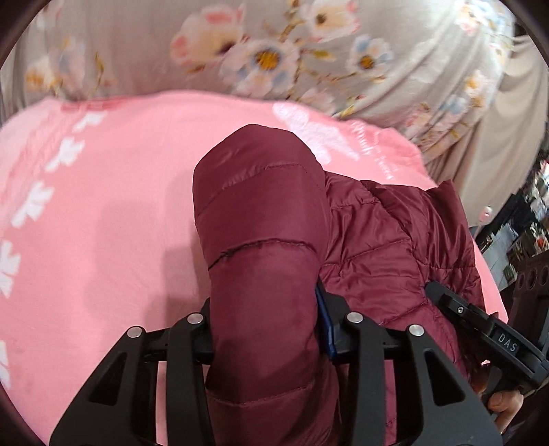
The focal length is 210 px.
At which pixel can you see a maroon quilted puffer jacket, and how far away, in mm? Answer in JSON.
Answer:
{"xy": [377, 247], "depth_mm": 148}

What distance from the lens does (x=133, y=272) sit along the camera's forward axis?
20.3 cm

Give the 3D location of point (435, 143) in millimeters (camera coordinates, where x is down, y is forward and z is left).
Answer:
(-331, 641, -667)

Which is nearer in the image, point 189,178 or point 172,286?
point 172,286

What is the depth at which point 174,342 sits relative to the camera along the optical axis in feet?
0.206

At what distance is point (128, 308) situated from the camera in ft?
0.572

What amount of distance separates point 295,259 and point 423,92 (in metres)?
0.826

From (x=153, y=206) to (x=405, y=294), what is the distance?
0.320 metres

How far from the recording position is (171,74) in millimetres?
415

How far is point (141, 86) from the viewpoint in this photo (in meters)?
0.413

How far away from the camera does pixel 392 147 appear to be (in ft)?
2.090

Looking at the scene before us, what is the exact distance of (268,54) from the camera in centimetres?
43.3

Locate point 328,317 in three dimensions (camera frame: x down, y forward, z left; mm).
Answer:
(39, 80, -22)

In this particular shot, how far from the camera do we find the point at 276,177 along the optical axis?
0.114m

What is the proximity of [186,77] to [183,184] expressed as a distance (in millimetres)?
368

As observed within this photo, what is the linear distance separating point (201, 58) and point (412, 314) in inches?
24.88

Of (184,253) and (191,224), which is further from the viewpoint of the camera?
(191,224)

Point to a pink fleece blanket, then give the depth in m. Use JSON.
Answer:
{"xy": [102, 213], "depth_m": 0.241}

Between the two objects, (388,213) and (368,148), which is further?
(368,148)
